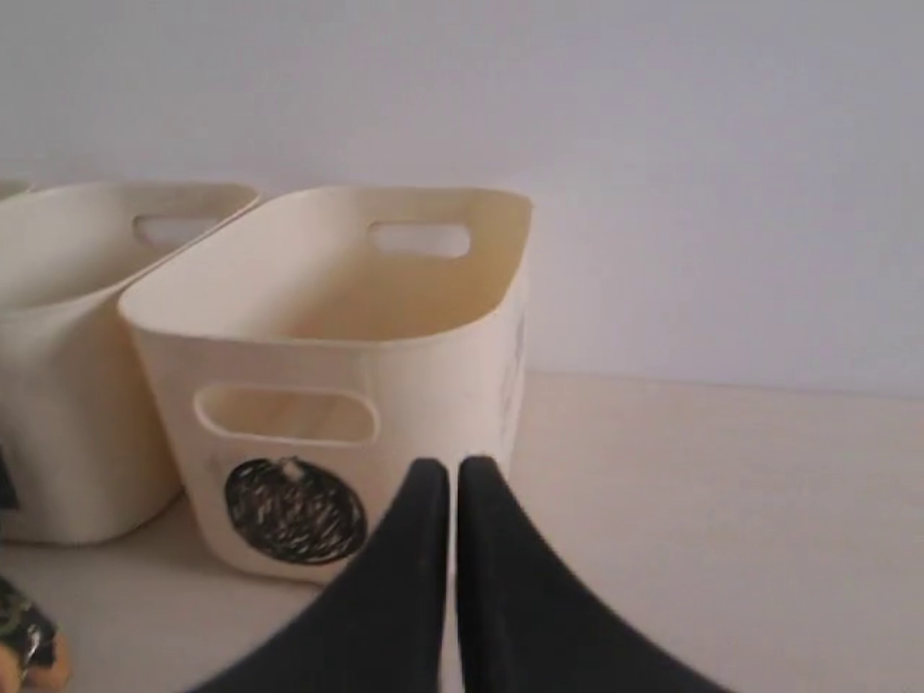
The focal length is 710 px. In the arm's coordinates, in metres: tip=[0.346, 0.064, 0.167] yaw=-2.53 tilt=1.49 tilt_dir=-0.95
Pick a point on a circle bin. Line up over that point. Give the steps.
Circle bin: at (88, 472)
Going straight down, the gripper lands: below the picture
Gap right in the picture ≈ -0.188 m
Gap up in the picture ≈ 0.197 m
Picture right, in the arm's axes = (cos(yaw), sin(yaw)) = (cos(-2.53), sin(-2.53)) = (-0.819, -0.574)
Picture up, in the arm's axes = (-sin(yaw), cos(yaw)) = (0.574, -0.819)
Move = gap right × picture right + gap up × picture up = -0.188 × (-0.819, -0.574) + 0.197 × (0.574, -0.819) = (0.267, -0.053) m
Goal = tip + move = (0.346, 0.064) + (0.267, -0.053) = (0.613, 0.011) m
Length of the move = √(0.267² + (-0.053)²) = 0.272 m
Lined up already (within 0.02 m)? 0.272 ≥ 0.02, so no
